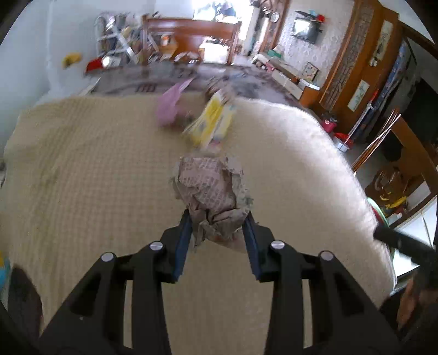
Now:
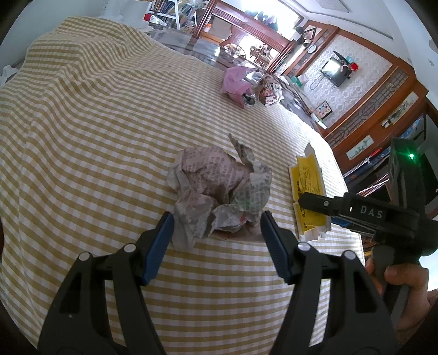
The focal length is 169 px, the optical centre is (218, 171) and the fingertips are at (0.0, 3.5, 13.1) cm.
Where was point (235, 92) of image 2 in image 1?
[167, 122]
